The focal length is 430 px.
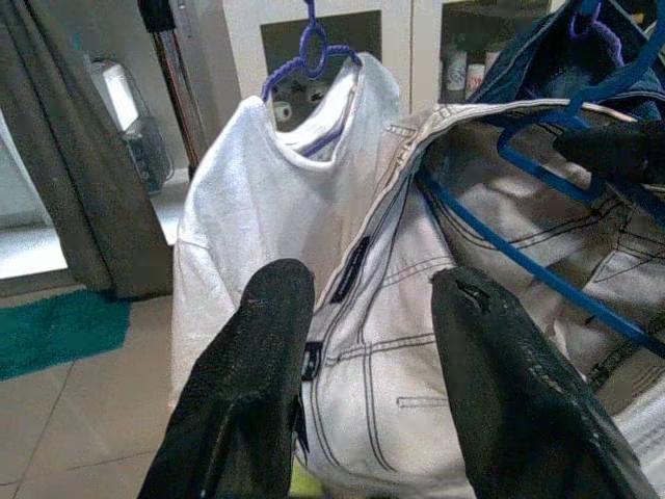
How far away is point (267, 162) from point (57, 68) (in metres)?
0.835

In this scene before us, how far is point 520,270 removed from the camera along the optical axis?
238mm

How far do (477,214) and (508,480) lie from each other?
0.207m

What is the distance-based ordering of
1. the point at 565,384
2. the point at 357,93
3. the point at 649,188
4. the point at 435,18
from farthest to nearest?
the point at 435,18 > the point at 357,93 > the point at 649,188 > the point at 565,384

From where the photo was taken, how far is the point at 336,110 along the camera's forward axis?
0.406 meters

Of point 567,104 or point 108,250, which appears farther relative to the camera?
point 108,250

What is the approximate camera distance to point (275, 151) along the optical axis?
0.341 m

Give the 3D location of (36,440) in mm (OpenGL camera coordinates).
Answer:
(-666, -418, -942)

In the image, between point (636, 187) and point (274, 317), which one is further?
point (636, 187)

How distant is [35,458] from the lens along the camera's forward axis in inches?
35.87

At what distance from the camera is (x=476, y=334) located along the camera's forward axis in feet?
0.246

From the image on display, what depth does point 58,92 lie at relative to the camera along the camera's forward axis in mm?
904

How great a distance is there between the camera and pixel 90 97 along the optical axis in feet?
3.062

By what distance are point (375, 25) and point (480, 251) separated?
2.359 ft

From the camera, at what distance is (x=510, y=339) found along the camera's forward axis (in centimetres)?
6.9

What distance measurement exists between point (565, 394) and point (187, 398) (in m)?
0.055

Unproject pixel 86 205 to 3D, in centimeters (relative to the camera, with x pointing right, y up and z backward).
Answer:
(-61.6, 11.7, -104.1)

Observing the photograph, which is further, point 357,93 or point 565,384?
point 357,93

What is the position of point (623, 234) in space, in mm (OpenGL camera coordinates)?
(148, 9, -216)

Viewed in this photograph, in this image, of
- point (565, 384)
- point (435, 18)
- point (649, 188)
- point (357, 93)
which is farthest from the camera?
point (435, 18)

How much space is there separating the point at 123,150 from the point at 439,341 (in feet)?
3.559

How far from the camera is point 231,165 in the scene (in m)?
0.311

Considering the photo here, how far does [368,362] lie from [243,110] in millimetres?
204
